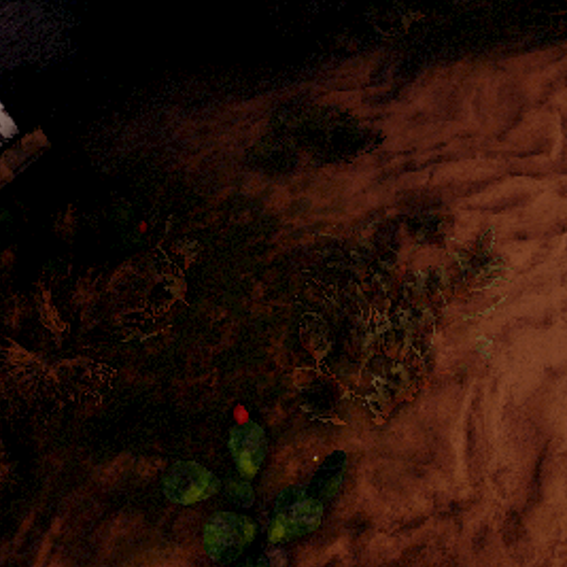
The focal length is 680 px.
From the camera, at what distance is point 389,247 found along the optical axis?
9.61ft

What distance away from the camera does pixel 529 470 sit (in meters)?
2.25

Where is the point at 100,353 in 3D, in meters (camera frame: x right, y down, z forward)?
(-0.86, 0.33, 3.16)

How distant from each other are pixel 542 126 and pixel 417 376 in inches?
60.4

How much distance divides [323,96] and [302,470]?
245 cm

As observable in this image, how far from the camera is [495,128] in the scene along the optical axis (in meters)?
3.47

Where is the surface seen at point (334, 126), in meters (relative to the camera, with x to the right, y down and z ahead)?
(0.27, -0.86, 3.69)

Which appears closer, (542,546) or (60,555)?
(542,546)

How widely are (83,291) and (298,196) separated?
1.22 m

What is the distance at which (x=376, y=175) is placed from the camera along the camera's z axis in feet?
11.4

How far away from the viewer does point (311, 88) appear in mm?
4243

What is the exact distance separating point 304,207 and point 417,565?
1.83 m

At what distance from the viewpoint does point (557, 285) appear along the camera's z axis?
105 inches

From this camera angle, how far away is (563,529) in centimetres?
208

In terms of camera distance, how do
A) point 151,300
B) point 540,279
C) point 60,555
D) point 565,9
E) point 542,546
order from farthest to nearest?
point 565,9 > point 151,300 > point 540,279 > point 60,555 > point 542,546

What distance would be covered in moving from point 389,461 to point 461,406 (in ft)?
1.04

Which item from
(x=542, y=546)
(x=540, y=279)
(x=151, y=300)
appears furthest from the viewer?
(x=151, y=300)

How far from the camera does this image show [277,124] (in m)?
3.93

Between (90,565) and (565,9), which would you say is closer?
(90,565)

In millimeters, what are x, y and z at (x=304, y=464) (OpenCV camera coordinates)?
(71, 642, 2469)

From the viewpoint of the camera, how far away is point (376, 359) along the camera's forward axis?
266cm

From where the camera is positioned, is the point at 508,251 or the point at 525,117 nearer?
the point at 508,251

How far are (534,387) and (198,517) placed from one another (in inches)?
49.6
